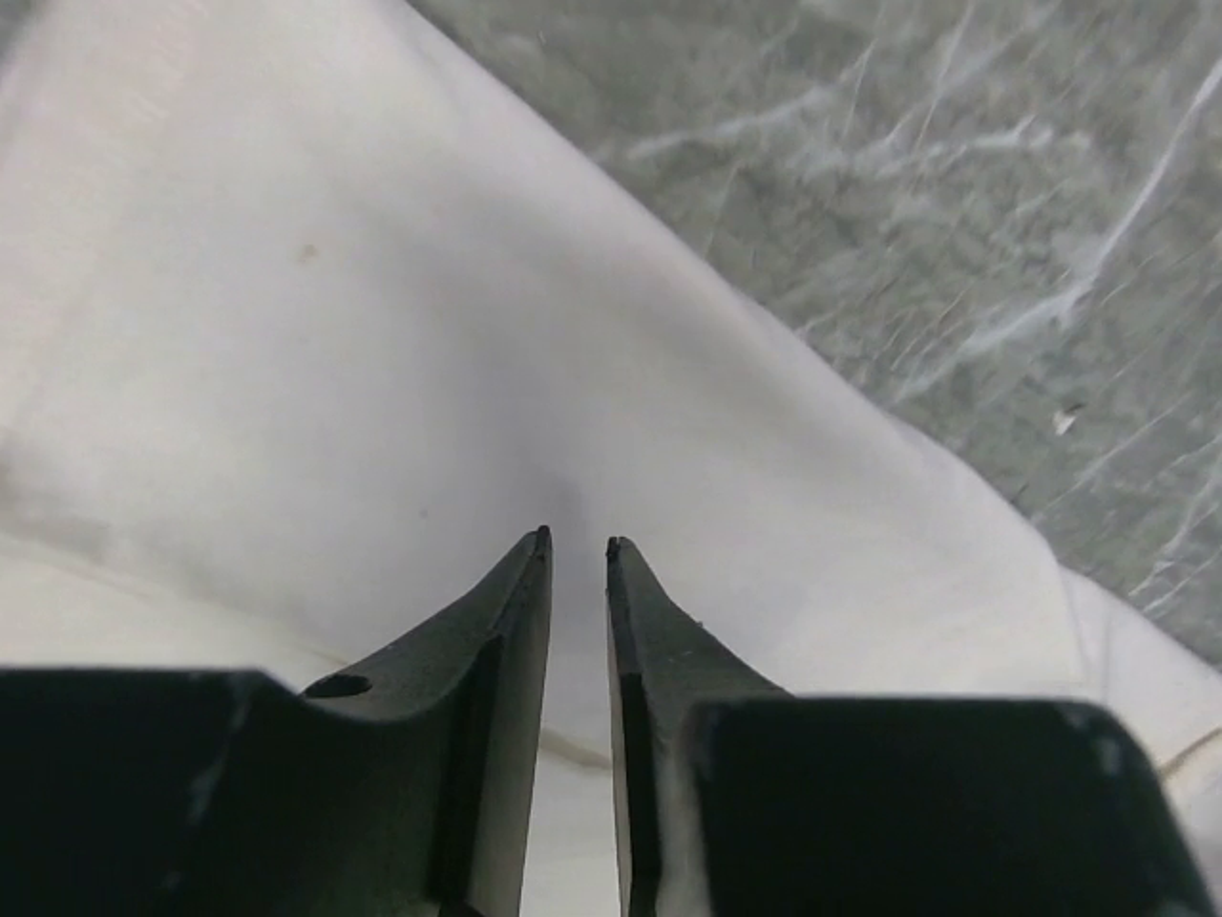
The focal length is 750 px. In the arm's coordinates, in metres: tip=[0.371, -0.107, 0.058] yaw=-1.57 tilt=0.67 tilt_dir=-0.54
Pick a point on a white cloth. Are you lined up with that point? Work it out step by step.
White cloth: pixel (340, 333)
Where the gripper would land if lowered straight down: (520, 481)
Offset right in the picture ≈ -0.039 m
Offset up in the picture ≈ 0.039 m
Picture right, in the arm's axes = (cos(yaw), sin(yaw)) = (cos(-1.57), sin(-1.57)) = (0.001, -1.000)
Picture up, in the arm's axes = (-sin(yaw), cos(yaw)) = (1.000, 0.001)
Move = offset right × picture right + offset up × picture up = -0.039 × (0.001, -1.000) + 0.039 × (1.000, 0.001) = (0.039, 0.039) m
Goal = tip + move = (0.371, -0.107) + (0.039, 0.039) = (0.410, -0.068) m
Length of the move = √(0.039² + 0.039²) = 0.055 m
Lined up (within 0.02 m)? 0.055 ≥ 0.02, so no
